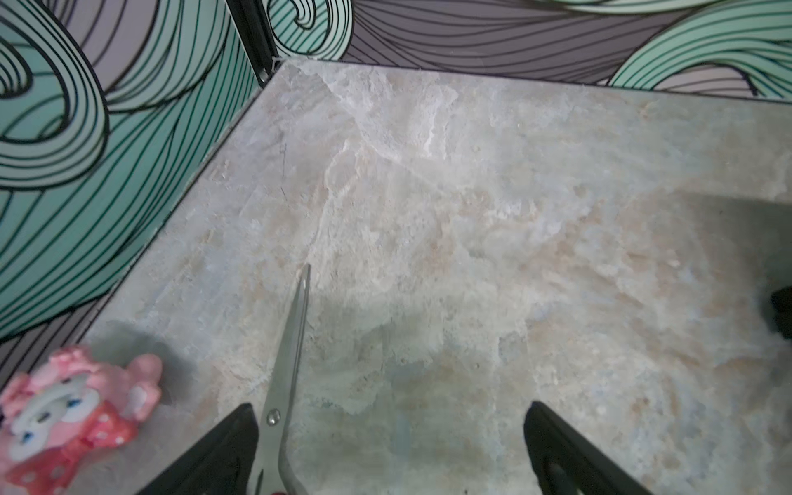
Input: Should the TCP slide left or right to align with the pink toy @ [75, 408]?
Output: Left, as far as I can tell.
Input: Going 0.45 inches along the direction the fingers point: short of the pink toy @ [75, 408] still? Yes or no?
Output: yes
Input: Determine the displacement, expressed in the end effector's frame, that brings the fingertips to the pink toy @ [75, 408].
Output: Shift 5.6 inches to the left, 1.1 inches down and 1.0 inches forward.
